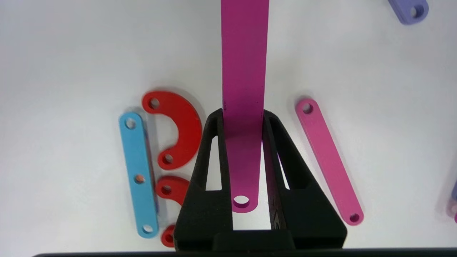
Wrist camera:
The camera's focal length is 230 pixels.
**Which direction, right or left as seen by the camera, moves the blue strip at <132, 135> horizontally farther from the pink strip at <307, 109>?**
left

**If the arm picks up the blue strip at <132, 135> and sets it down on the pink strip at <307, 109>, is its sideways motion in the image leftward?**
no

